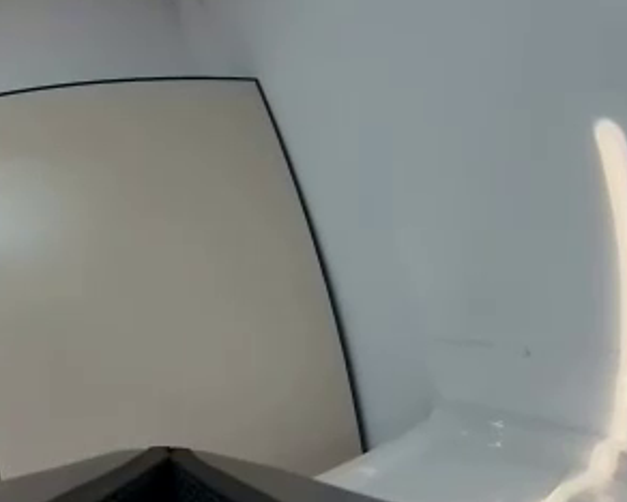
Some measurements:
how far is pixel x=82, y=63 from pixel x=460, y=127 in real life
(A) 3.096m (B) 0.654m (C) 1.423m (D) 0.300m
(C)
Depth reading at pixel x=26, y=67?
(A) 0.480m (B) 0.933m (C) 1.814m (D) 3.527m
(B)
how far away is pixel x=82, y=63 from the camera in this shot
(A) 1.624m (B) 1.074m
(B)
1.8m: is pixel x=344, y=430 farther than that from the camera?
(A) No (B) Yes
(A)
